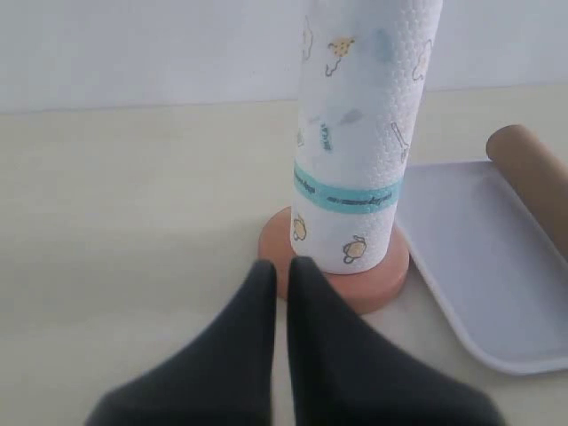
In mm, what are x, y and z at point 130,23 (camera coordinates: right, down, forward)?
(-201, -224, 582)

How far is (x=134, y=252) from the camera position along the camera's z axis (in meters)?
0.398

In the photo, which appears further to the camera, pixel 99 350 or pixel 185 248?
pixel 185 248

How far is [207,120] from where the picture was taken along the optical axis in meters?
0.629

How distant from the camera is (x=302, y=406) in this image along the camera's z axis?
0.091m

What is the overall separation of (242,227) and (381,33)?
25.3cm

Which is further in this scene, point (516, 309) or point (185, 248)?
point (185, 248)

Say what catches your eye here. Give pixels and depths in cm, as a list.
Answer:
- wooden holder (387, 280): 35.2 cm
- paper towel roll (364, 134): 25.8 cm
- white tray (478, 267): 38.6 cm
- empty cardboard tube (537, 173): 41.2 cm

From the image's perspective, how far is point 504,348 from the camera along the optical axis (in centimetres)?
31.9

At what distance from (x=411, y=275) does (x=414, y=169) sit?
17.7 centimetres

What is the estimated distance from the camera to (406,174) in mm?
511

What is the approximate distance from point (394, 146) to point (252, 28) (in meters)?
0.413

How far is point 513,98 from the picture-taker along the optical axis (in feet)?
2.323

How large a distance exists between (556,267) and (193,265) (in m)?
0.319

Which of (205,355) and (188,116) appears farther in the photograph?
(188,116)

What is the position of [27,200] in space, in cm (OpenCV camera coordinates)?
(-26.7, 0.7, 46.3)

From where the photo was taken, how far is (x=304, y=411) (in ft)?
0.276

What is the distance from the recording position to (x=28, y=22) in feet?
1.840
